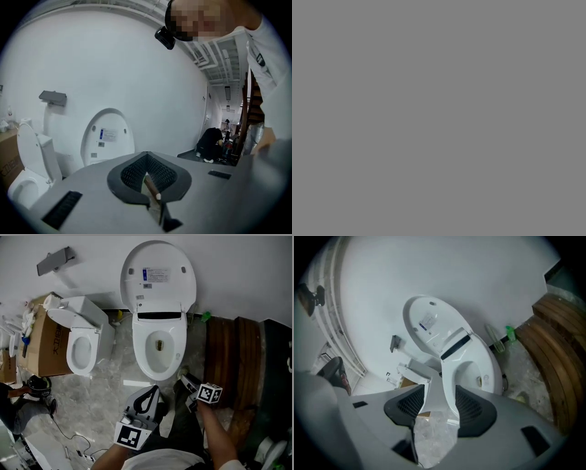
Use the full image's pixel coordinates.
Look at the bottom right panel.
Is the distance from the camera to the spot at (x=376, y=329) smaller than the distance from the camera to the spot at (x=490, y=313)? No
Work out how far the spot at (x=377, y=352) is from the spot at (x=470, y=319). I need it in centimetres. Round it. Spell it out. One hundred sixty-five centimetres
Let me know the depth of the spot at (x=470, y=319). I need it in centimetres. Round it. Spell it out. Fifty-five centimetres
For this image, determine the depth of the spot at (x=377, y=352). I need it in centimetres. Round it. Spell it out. One hundred eleven centimetres
what is distance of the spot at (x=446, y=353) to the camera
I need it in centimetres. Round it. Spell it out. Fifty-eight centimetres
What's the depth of the spot at (x=465, y=295) in this frame? I need it in centimetres. Round it. Spell it out. Forty-two centimetres
